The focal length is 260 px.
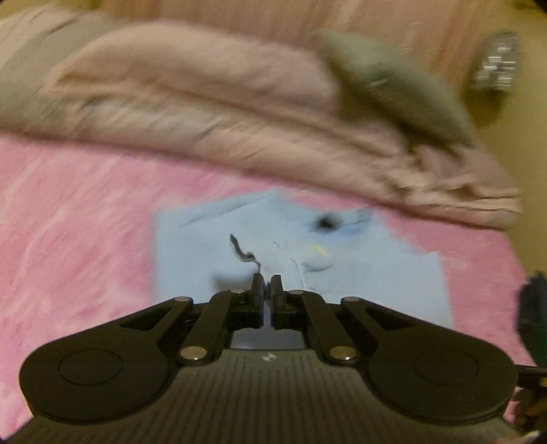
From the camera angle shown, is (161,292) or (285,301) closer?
(285,301)

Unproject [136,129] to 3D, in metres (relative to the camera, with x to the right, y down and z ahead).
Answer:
(-0.205, -0.136, 0.347)

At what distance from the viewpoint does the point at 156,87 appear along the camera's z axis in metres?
0.338

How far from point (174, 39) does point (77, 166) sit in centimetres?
27.0

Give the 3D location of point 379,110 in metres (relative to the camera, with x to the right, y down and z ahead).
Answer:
(0.220, -0.211, 0.442)

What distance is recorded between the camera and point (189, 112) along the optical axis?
36.6 cm

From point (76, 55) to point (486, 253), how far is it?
3.575 ft

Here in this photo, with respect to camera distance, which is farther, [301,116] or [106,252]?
[301,116]

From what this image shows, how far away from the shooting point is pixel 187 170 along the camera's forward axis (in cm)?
39.3

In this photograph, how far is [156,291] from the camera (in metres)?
0.252

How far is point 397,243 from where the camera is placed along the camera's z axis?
433mm

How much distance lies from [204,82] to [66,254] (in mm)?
313

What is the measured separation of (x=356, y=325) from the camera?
7.7 cm

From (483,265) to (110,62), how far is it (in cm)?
95.0

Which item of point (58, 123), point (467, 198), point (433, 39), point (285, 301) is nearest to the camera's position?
point (285, 301)

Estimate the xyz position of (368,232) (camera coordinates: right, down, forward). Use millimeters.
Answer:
(175, 27, 422)

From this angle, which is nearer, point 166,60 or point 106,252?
point 106,252

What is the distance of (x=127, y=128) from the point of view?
0.342 m

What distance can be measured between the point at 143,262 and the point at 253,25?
4.338 feet

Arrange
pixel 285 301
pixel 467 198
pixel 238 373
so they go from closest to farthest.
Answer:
pixel 238 373, pixel 285 301, pixel 467 198

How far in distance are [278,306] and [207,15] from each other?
57.36 inches

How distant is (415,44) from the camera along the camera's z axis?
1154 millimetres

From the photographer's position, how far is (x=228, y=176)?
414mm
